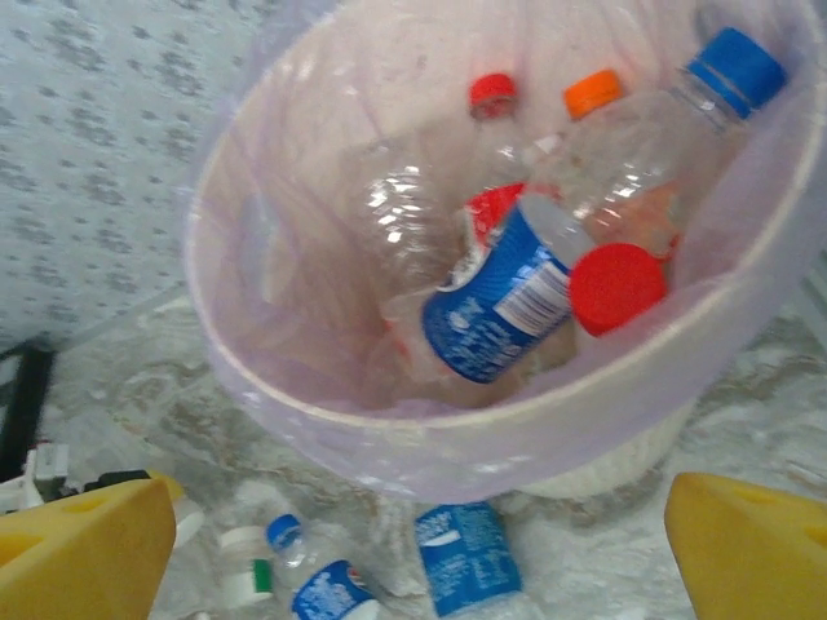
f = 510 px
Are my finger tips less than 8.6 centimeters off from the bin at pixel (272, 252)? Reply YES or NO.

NO

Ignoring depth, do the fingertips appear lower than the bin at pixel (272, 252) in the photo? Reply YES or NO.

YES

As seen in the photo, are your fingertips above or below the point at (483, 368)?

below

